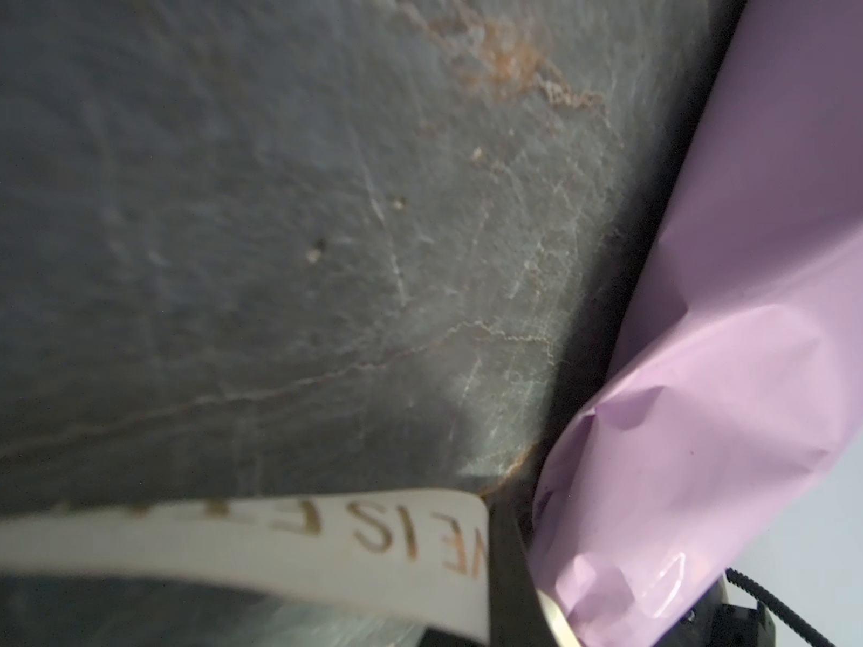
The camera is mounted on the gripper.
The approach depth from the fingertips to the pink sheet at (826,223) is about 1.7 centimetres.
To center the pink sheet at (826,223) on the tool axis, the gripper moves 7.7 centimetres right and 6.9 centimetres up.
